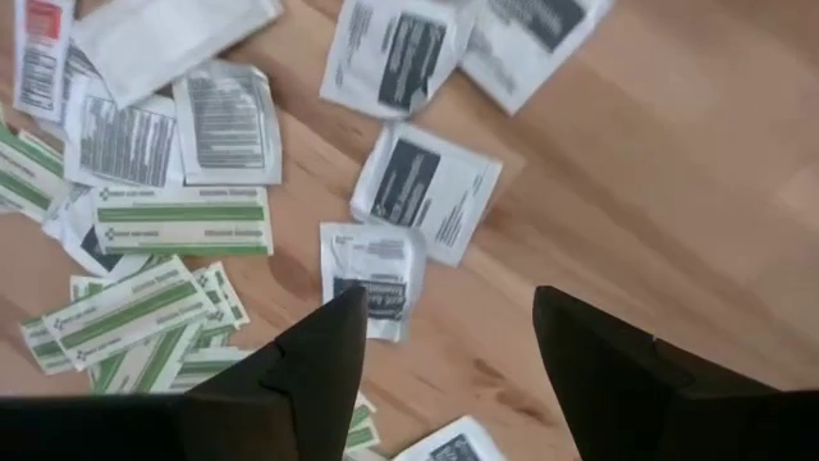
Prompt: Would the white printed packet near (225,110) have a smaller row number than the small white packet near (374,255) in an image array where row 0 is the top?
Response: Yes.

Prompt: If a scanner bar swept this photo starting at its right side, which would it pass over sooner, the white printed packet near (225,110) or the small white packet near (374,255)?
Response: The small white packet.

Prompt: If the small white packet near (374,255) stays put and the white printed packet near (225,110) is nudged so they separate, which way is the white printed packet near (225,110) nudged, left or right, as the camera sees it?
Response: Left.

